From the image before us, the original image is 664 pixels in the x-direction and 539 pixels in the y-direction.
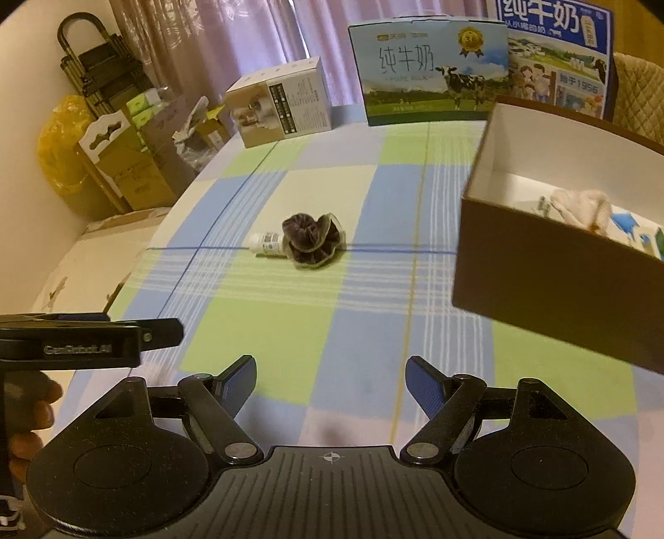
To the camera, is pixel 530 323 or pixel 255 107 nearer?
pixel 530 323

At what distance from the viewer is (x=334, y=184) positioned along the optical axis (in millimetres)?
425

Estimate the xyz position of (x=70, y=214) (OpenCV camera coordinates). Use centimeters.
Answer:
(-136.4, -38.0, 116.6)

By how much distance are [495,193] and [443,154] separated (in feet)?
0.400

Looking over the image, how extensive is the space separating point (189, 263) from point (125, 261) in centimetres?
79.8

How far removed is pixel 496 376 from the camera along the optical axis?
0.217 metres

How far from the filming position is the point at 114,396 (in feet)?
0.225

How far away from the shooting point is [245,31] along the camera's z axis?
1.088 m

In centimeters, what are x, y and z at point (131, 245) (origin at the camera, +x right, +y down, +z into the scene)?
(-76.3, -15.9, 100.9)

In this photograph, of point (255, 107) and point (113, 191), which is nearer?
point (255, 107)

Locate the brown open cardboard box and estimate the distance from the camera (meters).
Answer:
(551, 268), 0.173 meters

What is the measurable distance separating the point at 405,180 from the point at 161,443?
411 mm

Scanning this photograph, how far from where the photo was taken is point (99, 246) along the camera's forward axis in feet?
3.593

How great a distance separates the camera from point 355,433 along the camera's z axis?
8.54 inches

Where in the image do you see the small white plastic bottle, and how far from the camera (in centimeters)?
[268, 242], 34.7 centimeters

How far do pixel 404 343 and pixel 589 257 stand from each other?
164mm

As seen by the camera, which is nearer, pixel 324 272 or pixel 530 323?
pixel 530 323

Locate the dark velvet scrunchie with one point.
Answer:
[313,240]

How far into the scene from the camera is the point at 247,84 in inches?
18.73

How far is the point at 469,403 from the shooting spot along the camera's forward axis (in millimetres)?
75
